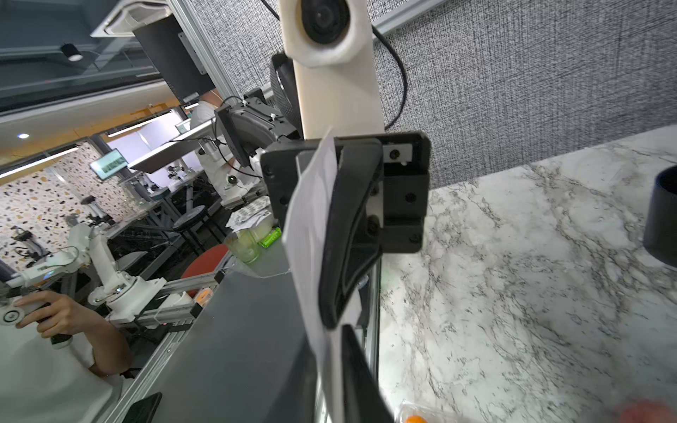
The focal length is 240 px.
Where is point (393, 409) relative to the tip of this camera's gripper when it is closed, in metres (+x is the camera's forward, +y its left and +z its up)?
(0.217, -0.083, -0.201)

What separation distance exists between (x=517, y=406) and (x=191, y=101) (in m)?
1.036

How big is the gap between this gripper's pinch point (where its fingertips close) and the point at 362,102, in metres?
0.110

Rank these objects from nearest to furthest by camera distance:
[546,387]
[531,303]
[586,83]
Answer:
[546,387] → [531,303] → [586,83]

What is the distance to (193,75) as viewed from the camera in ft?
2.590

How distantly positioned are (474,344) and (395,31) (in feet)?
1.997

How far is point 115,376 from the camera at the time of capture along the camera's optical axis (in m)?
0.782

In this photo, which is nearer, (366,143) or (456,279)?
(366,143)

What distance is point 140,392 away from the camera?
1.766ft

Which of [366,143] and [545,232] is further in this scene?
[545,232]

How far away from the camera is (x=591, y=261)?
0.348 meters

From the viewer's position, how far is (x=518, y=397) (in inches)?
10.68

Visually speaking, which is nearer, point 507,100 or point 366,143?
point 366,143

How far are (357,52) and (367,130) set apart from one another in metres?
0.048

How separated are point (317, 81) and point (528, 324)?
40.0cm

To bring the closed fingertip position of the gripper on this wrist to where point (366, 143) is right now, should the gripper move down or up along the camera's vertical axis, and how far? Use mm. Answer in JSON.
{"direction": "up", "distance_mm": 81}

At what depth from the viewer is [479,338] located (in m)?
0.333

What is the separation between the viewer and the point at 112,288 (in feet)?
2.554

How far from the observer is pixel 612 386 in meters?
0.248

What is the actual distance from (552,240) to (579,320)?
139 mm

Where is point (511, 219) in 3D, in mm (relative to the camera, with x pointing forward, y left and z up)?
(468, -359, -27)

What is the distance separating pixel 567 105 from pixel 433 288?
21.07 inches

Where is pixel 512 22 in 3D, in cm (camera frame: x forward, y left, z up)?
(50.5, -39.1, 36.5)

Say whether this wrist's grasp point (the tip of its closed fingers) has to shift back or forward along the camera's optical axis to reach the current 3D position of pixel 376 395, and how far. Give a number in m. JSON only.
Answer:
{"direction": "back", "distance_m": 0.033}

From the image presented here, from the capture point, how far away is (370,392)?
6.3 centimetres

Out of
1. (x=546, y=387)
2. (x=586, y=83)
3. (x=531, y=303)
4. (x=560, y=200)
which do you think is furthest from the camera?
(x=586, y=83)

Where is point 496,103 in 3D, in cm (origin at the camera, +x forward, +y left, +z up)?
(58.6, -41.5, 23.6)
